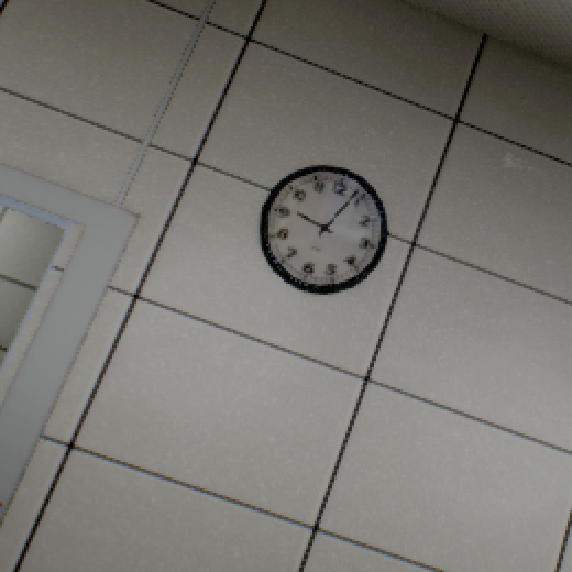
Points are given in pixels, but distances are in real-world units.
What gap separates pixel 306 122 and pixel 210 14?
53 cm

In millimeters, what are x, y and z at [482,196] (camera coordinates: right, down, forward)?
(723, -330, 2467)

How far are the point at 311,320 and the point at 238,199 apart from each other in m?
0.48

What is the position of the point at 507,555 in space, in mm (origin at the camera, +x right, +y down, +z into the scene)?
(751, 872, 2433)

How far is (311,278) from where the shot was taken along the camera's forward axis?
2.40m

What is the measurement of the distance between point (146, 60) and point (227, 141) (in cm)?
41

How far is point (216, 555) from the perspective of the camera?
2.43 meters

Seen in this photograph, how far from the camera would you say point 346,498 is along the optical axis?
2.44 meters

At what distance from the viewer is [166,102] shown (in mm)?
2452

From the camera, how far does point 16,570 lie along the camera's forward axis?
7.95ft

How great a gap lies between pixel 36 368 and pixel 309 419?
2.88 ft

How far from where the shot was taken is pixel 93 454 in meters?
2.44

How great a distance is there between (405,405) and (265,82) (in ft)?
4.03

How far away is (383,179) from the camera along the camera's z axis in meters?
2.47

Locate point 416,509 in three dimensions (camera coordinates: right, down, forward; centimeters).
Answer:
(45, 71, 244)

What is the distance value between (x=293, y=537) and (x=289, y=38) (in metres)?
1.69

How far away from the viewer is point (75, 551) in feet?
7.96

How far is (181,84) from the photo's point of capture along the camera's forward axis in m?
2.47
